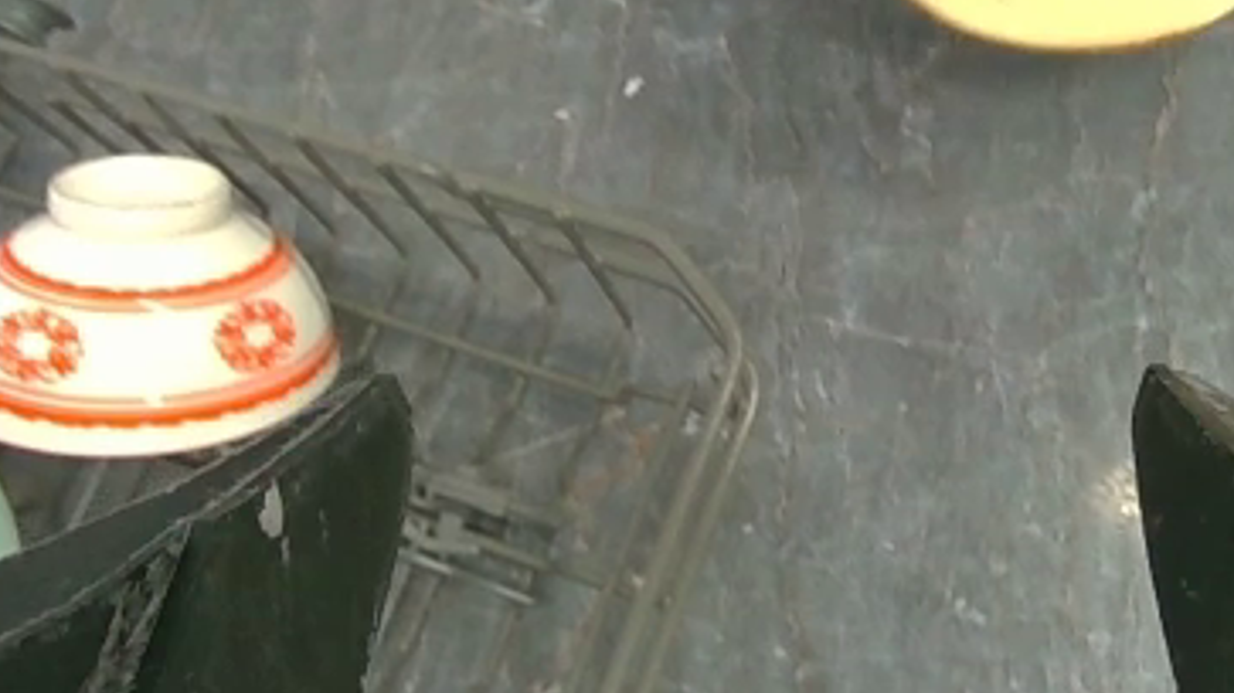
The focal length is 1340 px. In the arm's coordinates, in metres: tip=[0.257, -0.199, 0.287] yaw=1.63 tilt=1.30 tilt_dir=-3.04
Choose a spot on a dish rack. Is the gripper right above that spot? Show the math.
Dish rack: at (566, 354)
Spot straight below the gripper: (923, 670)
Error right in the image: about -0.115 m
Error up in the image: about 0.104 m
Image right, in the arm's axes = (cos(yaw), sin(yaw)) = (cos(1.63), sin(1.63)) = (-0.059, 0.998)
Image up, in the arm's axes = (-sin(yaw), cos(yaw)) = (-0.998, -0.059)
Move = error right * image right + error up * image up = -0.115 * (-0.059, 0.998) + 0.104 * (-0.998, -0.059) = (-0.097, -0.121) m
New position = tip + move = (0.257, -0.199) + (-0.097, -0.121) = (0.160, -0.320) m
Length of the move = sqrt((-0.097)^2 + (-0.121)^2) = 0.155 m
Lined up (within 0.02 m)? 0.155 >= 0.02, so no
